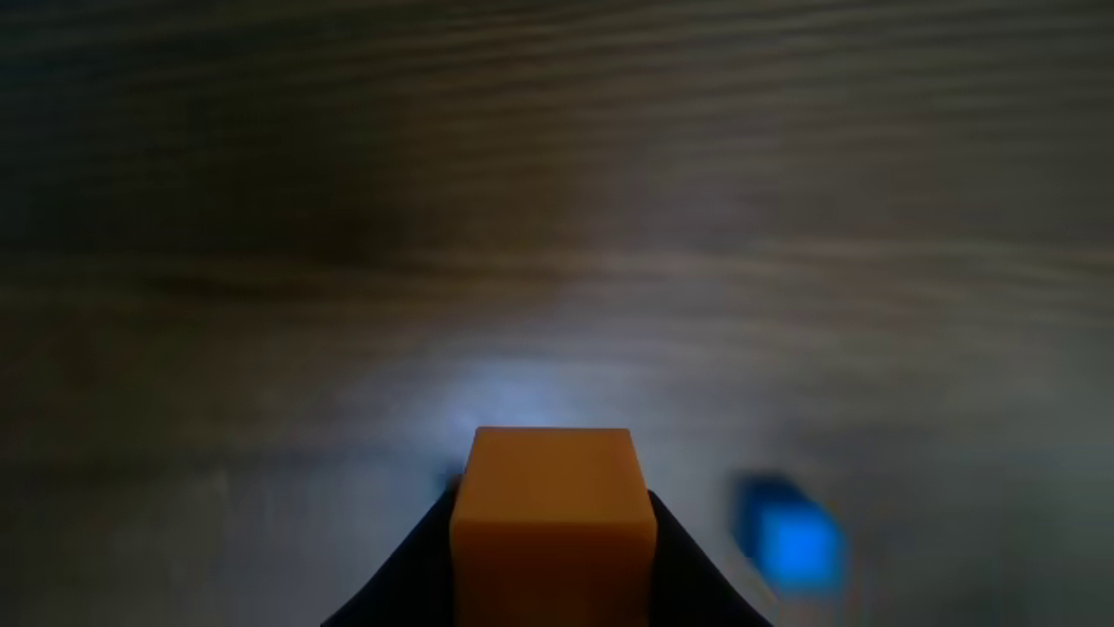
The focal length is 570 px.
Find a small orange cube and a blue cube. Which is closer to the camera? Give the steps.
Small orange cube: pixel (556, 505), depth ≈ 7.1 cm
Blue cube: pixel (792, 540), depth ≈ 21.3 cm
Depths: 7.1 < 21.3
Answer: small orange cube
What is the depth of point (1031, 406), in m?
0.255
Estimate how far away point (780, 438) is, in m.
0.238
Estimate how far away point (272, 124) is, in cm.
20.1
